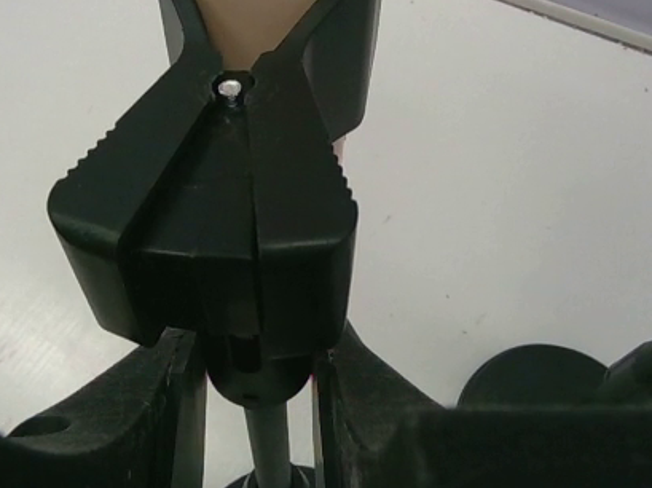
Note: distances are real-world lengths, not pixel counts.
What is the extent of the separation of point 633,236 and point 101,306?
428 mm

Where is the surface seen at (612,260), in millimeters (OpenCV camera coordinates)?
(191, 11, 429)

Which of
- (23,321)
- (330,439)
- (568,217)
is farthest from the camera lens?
(568,217)

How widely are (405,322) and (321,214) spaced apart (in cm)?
33.7

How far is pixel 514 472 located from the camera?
33mm

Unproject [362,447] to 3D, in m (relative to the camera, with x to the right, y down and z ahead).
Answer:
(0.003, 0.019, 0.060)

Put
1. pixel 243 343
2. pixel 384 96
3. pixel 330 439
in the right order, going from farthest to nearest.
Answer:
pixel 384 96
pixel 243 343
pixel 330 439

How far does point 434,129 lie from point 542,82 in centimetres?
10.2

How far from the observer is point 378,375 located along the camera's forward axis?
9.5cm

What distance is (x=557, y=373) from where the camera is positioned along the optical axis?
0.378 meters

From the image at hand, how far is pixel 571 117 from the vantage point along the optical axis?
0.485 metres

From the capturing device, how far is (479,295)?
41.6cm

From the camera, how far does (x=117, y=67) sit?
0.502 meters

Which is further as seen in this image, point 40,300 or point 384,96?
point 384,96

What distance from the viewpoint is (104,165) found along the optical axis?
80mm

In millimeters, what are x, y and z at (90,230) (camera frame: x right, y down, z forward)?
(-28, -2, 73)

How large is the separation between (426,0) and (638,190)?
0.775 feet

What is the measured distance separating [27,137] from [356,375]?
1.487 feet

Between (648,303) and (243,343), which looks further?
(648,303)

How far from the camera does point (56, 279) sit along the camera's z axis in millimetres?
414

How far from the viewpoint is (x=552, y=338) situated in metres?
0.403

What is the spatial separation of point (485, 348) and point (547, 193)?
129 mm

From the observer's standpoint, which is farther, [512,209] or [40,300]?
[512,209]
